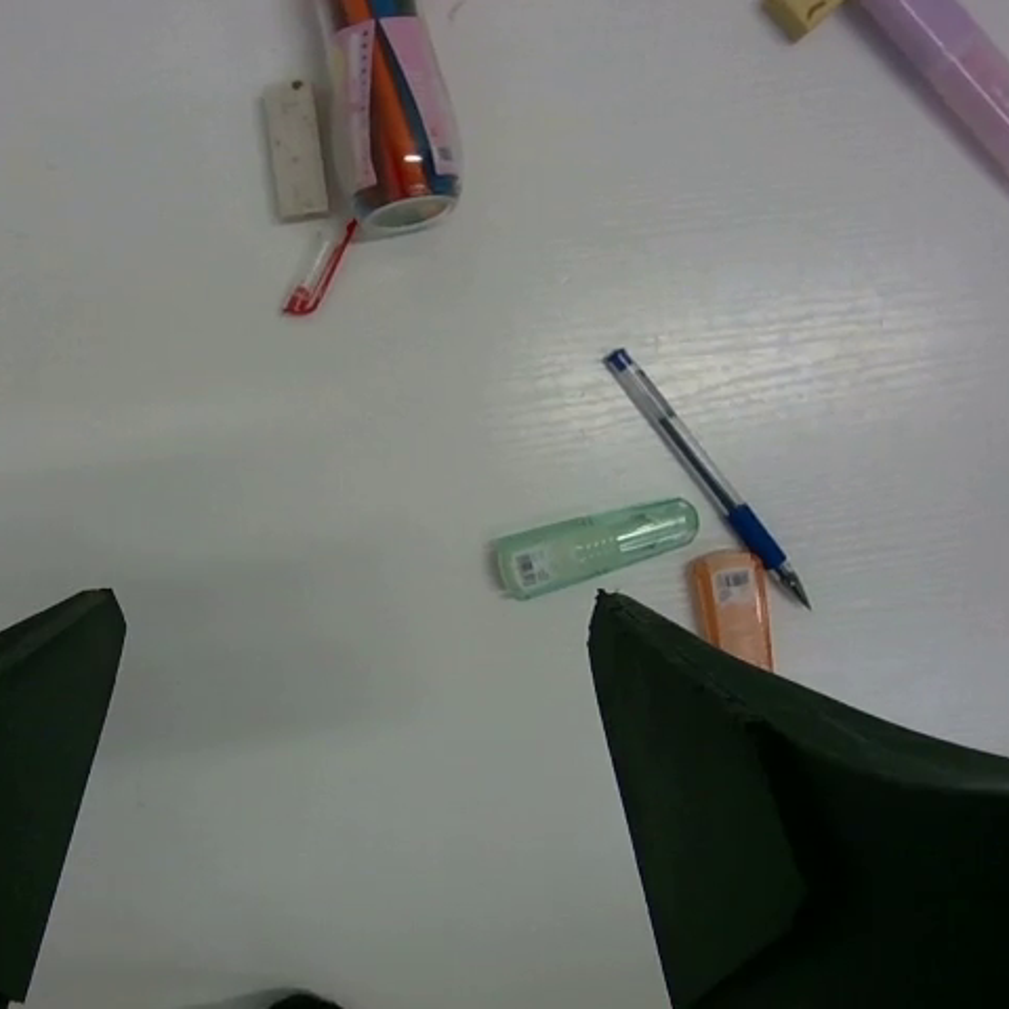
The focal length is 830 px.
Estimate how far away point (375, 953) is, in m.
0.373
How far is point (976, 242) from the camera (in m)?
0.337
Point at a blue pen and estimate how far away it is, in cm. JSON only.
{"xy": [644, 394], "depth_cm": 34.7}
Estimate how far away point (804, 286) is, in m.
0.341
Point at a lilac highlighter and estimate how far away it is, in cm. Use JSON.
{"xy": [938, 36], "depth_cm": 32.7}
